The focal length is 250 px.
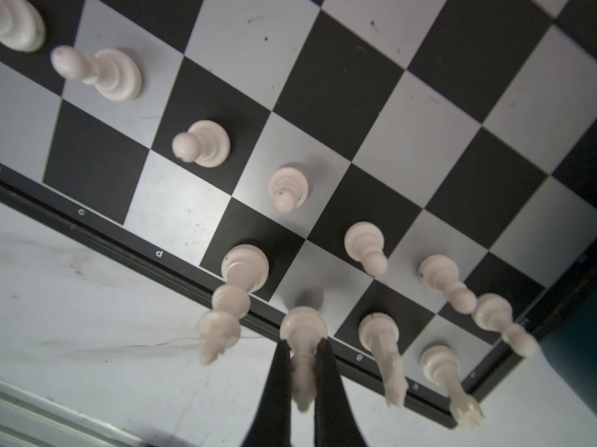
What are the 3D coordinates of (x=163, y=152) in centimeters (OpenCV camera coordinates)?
(-5.3, -2.6, 9.9)

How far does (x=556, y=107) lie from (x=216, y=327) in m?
0.139

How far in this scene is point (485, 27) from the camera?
0.272 feet

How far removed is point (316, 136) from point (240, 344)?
12.2 cm

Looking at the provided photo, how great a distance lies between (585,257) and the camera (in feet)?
0.358

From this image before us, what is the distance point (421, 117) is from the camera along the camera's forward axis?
92mm

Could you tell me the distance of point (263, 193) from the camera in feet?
0.337

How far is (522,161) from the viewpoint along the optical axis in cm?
9.7

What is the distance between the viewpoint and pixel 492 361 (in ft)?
0.421

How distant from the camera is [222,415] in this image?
0.564 ft

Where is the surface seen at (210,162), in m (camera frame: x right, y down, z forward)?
(-0.033, -0.022, 0.094)

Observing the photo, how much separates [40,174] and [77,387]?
0.458 feet

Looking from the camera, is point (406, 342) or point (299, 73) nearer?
point (299, 73)

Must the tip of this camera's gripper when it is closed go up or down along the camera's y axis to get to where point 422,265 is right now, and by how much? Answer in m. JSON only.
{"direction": "up", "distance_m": 0.029}

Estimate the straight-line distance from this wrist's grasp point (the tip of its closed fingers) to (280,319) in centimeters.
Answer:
2.7

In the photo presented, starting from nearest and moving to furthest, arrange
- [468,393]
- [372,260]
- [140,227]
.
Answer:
1. [372,260]
2. [140,227]
3. [468,393]

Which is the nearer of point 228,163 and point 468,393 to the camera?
point 228,163

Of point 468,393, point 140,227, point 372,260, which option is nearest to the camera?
point 372,260

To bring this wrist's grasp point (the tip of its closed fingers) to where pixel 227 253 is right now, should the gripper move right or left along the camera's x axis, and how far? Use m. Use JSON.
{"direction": "left", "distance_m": 0.031}

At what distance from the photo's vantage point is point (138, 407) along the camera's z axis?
17.2 centimetres

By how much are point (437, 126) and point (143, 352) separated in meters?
0.193

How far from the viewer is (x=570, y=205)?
0.335ft

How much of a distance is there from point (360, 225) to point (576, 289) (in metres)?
0.104

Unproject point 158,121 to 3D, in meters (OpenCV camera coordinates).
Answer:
(-0.054, -0.037, 0.095)

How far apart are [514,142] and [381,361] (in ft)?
0.314

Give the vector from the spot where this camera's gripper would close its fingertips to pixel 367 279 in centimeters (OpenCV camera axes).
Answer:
(3.1, -2.2, 1.8)
